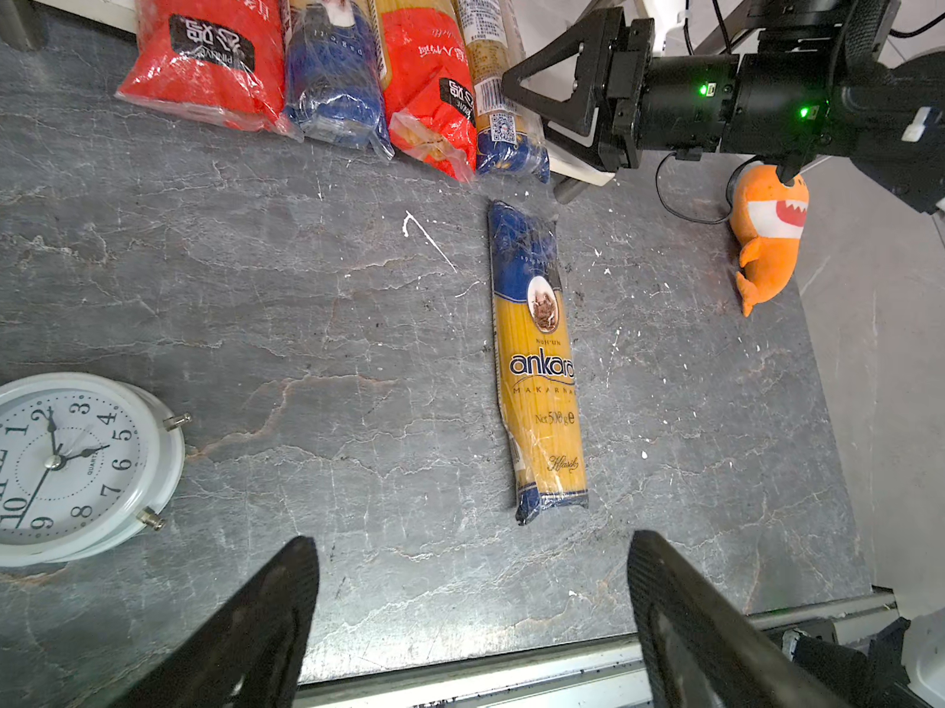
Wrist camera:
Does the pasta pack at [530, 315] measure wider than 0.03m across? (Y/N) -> Y
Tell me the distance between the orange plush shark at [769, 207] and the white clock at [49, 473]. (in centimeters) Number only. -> 80.1
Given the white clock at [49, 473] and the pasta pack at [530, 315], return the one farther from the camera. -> pasta pack
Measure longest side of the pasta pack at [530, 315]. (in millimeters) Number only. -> 264
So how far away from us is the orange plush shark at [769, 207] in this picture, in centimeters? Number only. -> 59.6
